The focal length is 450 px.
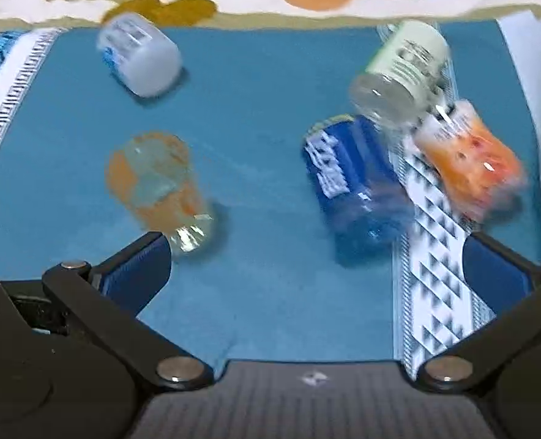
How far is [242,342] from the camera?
0.315m

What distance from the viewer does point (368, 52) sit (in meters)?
0.432

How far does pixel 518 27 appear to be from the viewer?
41.8 centimetres

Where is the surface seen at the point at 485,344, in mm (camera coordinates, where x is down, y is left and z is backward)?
(21, -32, -64)

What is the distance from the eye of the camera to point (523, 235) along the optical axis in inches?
12.79

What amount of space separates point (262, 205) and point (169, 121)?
0.125 m

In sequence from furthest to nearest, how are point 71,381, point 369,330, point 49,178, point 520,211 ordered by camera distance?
point 49,178 > point 520,211 > point 369,330 > point 71,381

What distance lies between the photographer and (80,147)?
40.4 centimetres

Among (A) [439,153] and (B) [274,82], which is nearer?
(A) [439,153]

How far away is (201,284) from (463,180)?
0.675ft

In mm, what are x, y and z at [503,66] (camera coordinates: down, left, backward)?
(-151, -242, -408)

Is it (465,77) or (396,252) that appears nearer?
(396,252)

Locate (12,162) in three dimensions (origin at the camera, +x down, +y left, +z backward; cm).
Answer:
(-4.5, 25.9, -40.3)

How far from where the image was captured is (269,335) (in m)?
0.316

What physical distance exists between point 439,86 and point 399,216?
180 millimetres

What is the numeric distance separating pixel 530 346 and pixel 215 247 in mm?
297

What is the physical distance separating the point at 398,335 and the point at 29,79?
1.507ft

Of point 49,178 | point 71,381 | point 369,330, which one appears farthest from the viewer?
point 49,178

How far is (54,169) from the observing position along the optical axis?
395mm

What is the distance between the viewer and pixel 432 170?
362mm

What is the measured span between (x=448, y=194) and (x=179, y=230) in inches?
8.02

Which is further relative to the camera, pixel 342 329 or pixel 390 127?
pixel 390 127

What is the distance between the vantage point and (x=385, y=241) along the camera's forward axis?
0.323 meters
